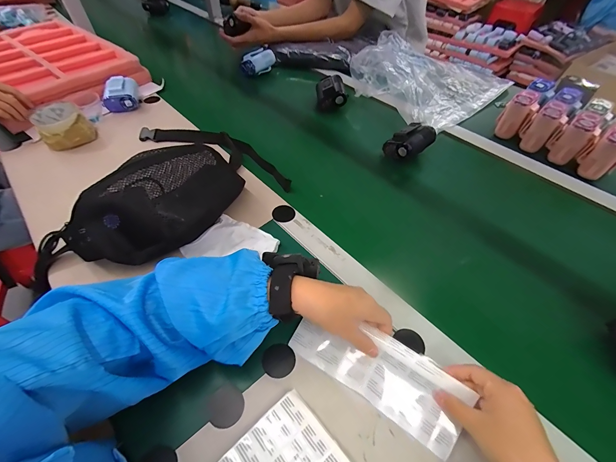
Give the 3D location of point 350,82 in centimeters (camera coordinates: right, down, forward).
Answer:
(10.8, -38.4, 76.4)

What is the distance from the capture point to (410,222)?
23.53 inches

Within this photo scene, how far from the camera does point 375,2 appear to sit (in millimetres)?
910

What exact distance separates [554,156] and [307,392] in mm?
650

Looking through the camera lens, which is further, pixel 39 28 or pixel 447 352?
pixel 39 28

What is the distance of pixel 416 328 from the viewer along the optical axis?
0.368 m

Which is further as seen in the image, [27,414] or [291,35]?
[291,35]

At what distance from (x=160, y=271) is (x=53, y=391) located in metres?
0.135

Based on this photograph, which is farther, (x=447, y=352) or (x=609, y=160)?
(x=609, y=160)

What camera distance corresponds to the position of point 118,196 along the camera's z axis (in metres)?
0.393

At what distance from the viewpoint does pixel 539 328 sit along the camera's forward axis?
17.73 inches

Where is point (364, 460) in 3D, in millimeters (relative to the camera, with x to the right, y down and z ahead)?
(54, 221, 284)

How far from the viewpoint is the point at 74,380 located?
20.8 cm

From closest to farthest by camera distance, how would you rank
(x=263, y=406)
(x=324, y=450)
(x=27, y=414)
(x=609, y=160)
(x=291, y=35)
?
(x=27, y=414) < (x=324, y=450) < (x=263, y=406) < (x=609, y=160) < (x=291, y=35)

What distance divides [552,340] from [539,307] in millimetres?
47

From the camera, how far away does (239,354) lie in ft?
1.000

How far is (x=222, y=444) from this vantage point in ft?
0.963

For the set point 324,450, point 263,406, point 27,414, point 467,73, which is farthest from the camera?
point 467,73

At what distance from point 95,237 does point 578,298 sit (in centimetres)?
70.7

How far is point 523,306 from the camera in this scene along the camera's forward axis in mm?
471

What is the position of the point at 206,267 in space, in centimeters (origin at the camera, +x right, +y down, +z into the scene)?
(-11.2, 4.0, 32.2)

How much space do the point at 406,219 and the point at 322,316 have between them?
0.377 metres

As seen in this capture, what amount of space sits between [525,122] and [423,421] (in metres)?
0.627
